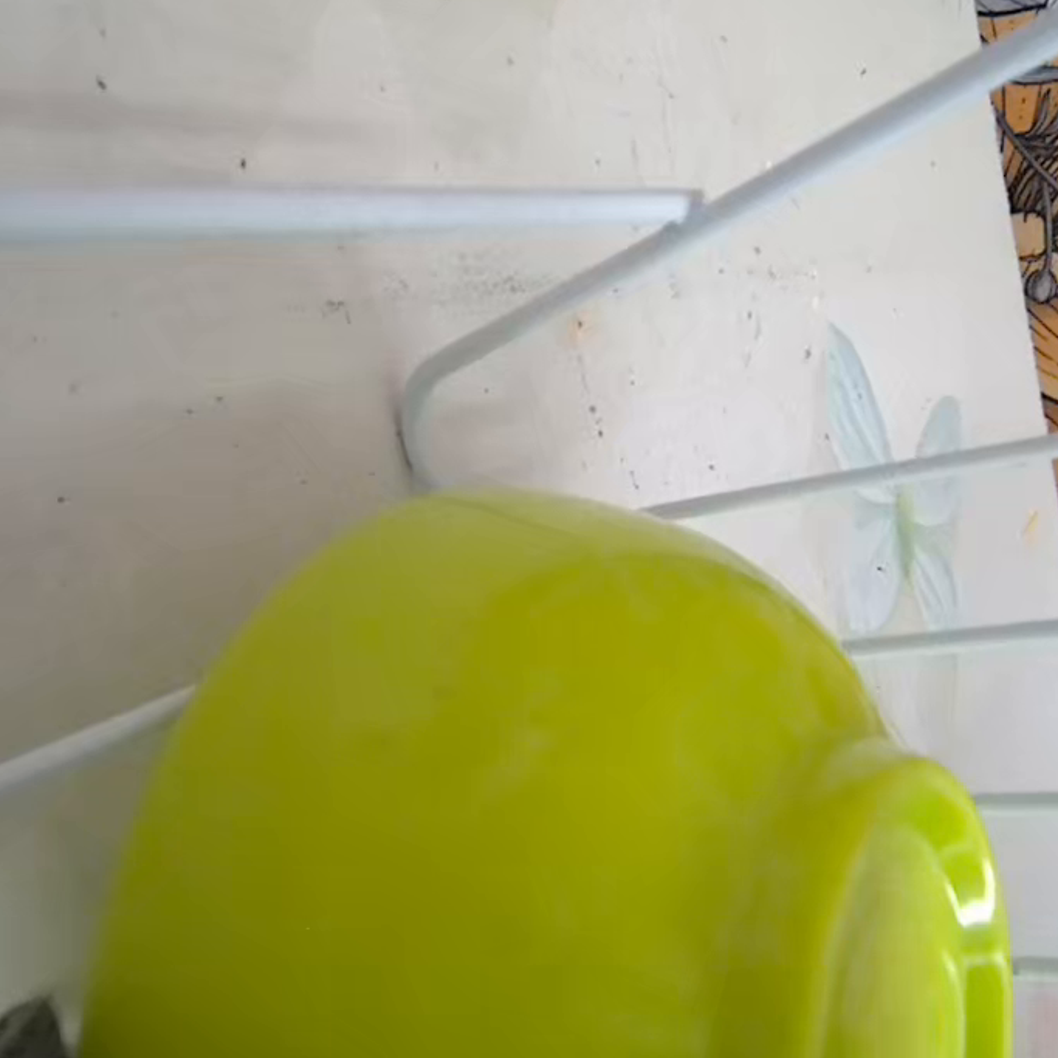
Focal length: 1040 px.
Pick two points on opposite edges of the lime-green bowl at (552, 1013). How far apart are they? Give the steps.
Actual size ≈ 9.2 cm
Edges: (96, 965), (1006, 965)
Size in the image = 1006 − 96 = 910 px
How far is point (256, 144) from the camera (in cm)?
15.9
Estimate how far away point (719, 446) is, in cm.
25.0
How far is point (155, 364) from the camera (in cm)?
14.3
